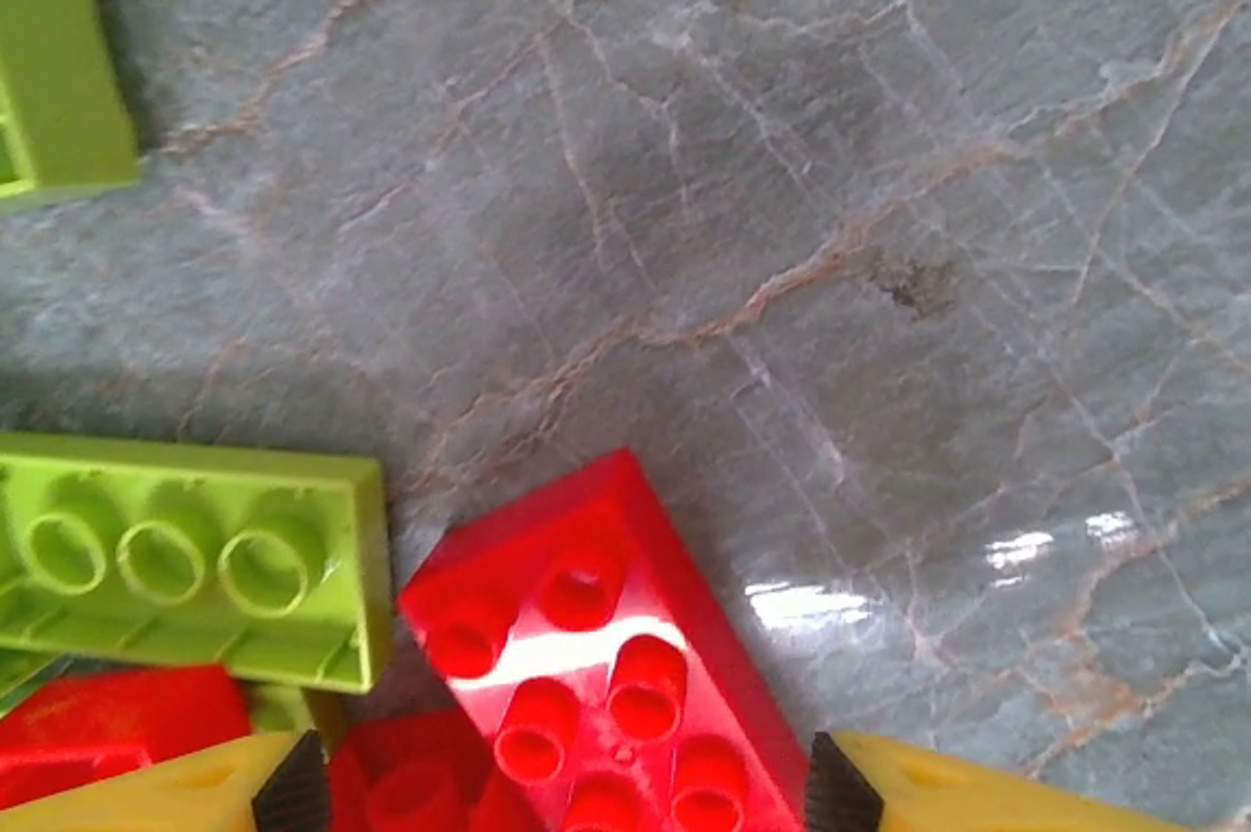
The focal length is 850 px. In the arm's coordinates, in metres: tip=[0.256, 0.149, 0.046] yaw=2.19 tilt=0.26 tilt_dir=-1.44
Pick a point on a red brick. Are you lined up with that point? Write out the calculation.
Red brick: pixel (622, 719)
Going straight down, the gripper lands at: (586, 711)
Gap right in the picture ≈ 0.005 m
Gap up in the picture ≈ 0.000 m
Picture right, in the arm's axes = (cos(yaw), sin(yaw)) = (cos(2.19), sin(2.19)) = (-0.580, 0.814)
Picture up, in the arm's axes = (-sin(yaw), cos(yaw)) = (-0.814, -0.580)
Move = gap right * picture right + gap up * picture up = 0.005 * (-0.580, 0.814) + 0.000 * (-0.814, -0.580) = (-0.003, 0.004) m
Target = tip + move = (0.256, 0.149) + (-0.003, 0.004) = (0.253, 0.153) m
Distance to move = sqrt((-0.003)^2 + 0.004^2) = 0.005 m
Lined up (within 0.02 m)? 0.005 < 0.02, so yes
